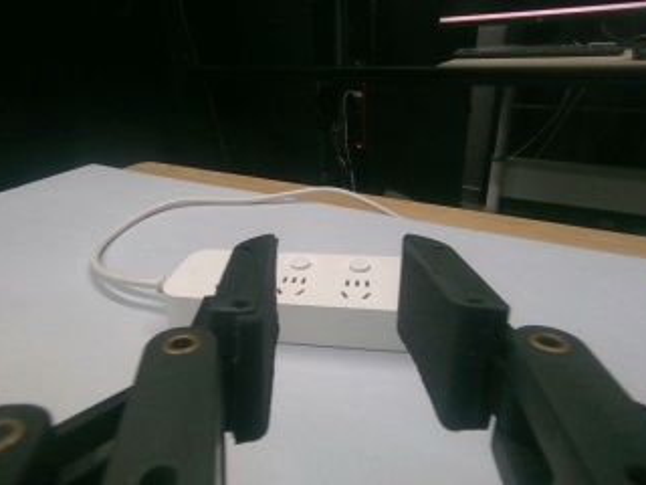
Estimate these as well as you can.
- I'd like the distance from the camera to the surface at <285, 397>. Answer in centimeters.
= 24.0
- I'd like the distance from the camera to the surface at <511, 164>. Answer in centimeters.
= 166.0
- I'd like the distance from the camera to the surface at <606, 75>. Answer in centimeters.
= 92.4
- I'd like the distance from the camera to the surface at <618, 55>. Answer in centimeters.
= 119.0
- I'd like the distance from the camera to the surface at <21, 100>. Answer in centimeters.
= 79.4
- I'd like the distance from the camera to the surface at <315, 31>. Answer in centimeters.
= 157.9
